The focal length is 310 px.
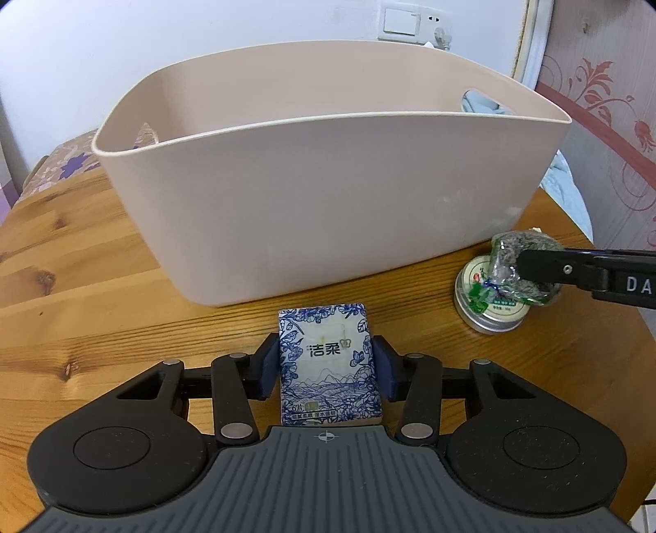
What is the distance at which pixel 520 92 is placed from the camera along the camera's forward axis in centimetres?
18.7

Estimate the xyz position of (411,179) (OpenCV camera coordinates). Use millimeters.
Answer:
(38, -40, 130)

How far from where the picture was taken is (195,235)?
0.403 feet

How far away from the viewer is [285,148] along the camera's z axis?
0.100 meters

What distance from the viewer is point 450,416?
0.461ft

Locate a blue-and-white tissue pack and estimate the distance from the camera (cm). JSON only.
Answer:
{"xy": [330, 365], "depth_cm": 13.1}

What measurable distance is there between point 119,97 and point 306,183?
54.8 centimetres

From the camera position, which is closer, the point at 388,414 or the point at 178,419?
the point at 178,419

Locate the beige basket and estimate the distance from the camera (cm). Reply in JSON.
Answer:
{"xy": [328, 230], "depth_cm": 14.4}

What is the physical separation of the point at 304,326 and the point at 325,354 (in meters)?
0.017

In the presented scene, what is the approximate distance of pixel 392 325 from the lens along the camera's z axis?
181 mm

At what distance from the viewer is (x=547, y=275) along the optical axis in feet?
0.390

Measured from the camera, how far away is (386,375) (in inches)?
4.34

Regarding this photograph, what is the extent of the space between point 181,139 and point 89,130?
581 mm

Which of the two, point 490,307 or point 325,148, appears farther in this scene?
point 490,307

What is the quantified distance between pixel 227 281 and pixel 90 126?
55.8 centimetres

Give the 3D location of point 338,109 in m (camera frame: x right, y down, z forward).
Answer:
(0.012, -0.166, 0.288)

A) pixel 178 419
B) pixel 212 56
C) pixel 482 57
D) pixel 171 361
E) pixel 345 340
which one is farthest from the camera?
pixel 482 57

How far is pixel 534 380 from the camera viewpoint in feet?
0.504

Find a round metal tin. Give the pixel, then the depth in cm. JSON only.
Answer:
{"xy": [492, 316], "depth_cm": 16.1}
